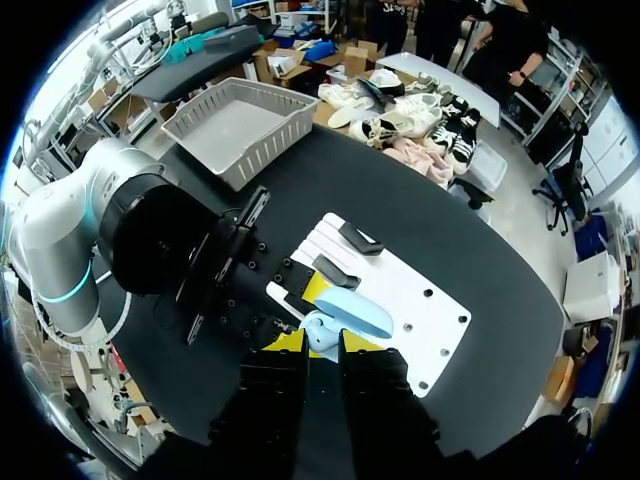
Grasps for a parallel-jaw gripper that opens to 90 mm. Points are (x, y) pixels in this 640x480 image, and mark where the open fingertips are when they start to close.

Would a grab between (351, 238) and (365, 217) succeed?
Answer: No

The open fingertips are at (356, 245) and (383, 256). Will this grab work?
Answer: No

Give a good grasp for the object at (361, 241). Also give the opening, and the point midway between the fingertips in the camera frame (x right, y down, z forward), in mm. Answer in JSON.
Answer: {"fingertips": [[350, 254], [367, 232]], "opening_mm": 45, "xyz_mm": [52, -11, 311]}

